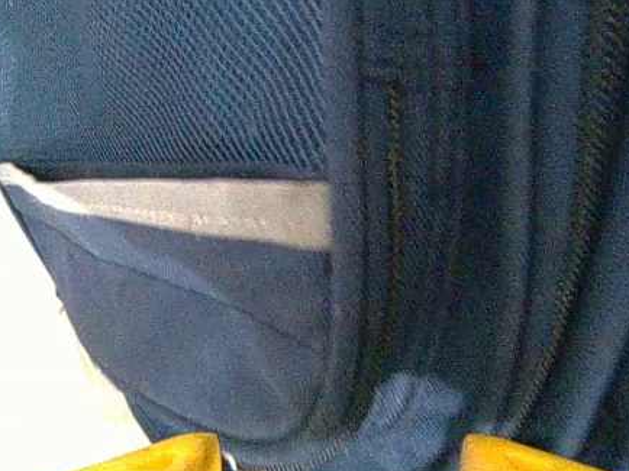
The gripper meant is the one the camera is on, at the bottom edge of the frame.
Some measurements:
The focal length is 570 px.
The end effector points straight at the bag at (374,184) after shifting 0.4 cm to the right and 4.7 cm up.
